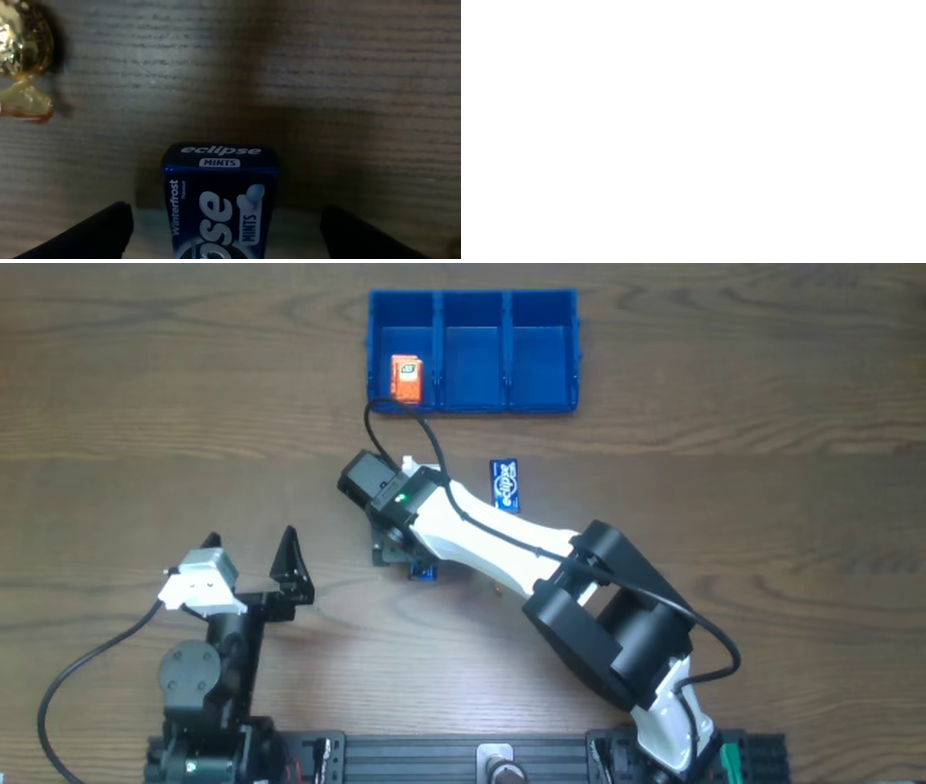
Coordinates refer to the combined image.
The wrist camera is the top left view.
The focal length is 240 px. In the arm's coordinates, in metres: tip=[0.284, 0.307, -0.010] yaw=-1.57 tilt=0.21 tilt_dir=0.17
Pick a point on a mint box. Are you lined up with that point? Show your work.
Mint box: pixel (219, 194)
Going straight down, the gripper lands at: (229, 204)
Gap right in the picture ~ -0.002 m
Gap up in the picture ~ 0.017 m
Picture right, in the arm's axes = (cos(yaw), sin(yaw)) = (cos(-1.57), sin(-1.57)) = (0.001, -1.000)
Picture up, in the arm's axes = (-sin(yaw), cos(yaw)) = (1.000, 0.001)
Move = gap right * picture right + gap up * picture up = -0.002 * (0.001, -1.000) + 0.017 * (1.000, 0.001) = (0.017, 0.002) m
Goal = tip + move = (0.284, 0.307) + (0.017, 0.002) = (0.301, 0.309) m
Length of the move = sqrt(0.017**2 + 0.002**2) = 0.017 m
Lined up (within 0.02 m)? 0.017 < 0.02, so yes
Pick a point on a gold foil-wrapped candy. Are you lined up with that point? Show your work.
Gold foil-wrapped candy: pixel (21, 43)
Going straight down, the gripper lands at: (229, 204)
Gap right in the picture ~ -0.064 m
Gap up in the picture ~ 0.062 m
Picture right, in the arm's axes = (cos(yaw), sin(yaw)) = (cos(-1.57), sin(-1.57)) = (0.001, -1.000)
Picture up, in the arm's axes = (-sin(yaw), cos(yaw)) = (1.000, 0.001)
Move = gap right * picture right + gap up * picture up = -0.064 * (0.001, -1.000) + 0.062 * (1.000, 0.001) = (0.062, 0.064) m
Goal = tip + move = (0.284, 0.307) + (0.062, 0.064) = (0.346, 0.371) m
Length of the move = sqrt(0.062**2 + 0.064**2) = 0.089 m
Lined up (within 0.02 m)? 0.089 >= 0.02, so no
